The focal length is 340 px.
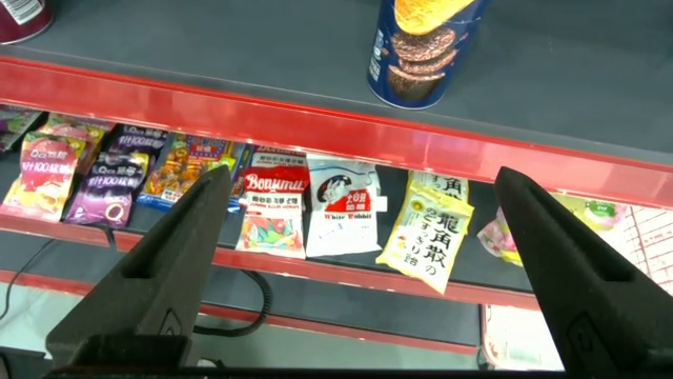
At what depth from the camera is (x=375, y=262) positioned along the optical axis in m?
0.650

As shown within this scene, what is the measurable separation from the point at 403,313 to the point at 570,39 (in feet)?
2.619

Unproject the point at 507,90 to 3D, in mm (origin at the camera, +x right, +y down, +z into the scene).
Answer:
(146, -88, 299)

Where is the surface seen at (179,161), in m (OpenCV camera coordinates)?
(-0.306, -0.059, 0.673)

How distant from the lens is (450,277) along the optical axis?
0.665m

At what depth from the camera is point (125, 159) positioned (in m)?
0.686

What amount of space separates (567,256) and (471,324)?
1016mm

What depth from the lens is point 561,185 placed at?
29.7 cm

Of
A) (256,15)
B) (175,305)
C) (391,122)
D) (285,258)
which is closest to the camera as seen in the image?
(175,305)

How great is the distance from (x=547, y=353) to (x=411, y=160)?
0.971 meters

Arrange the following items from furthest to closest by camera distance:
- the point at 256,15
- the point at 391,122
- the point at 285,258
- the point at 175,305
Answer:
1. the point at 285,258
2. the point at 256,15
3. the point at 391,122
4. the point at 175,305

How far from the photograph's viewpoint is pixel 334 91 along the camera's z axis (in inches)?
10.97

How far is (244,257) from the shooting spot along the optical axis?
648 millimetres

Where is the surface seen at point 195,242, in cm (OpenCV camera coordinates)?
(-3.9, 1.4, 9.5)

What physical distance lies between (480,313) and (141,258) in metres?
1.076

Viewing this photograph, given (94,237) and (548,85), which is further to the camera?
(94,237)

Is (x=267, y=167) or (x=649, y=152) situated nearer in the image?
(x=649, y=152)

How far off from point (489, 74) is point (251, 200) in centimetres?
47.3

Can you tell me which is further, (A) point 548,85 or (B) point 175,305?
(A) point 548,85

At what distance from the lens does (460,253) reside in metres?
0.687

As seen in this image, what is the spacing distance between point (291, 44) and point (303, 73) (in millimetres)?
39

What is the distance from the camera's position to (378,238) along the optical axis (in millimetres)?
670

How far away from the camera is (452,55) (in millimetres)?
232
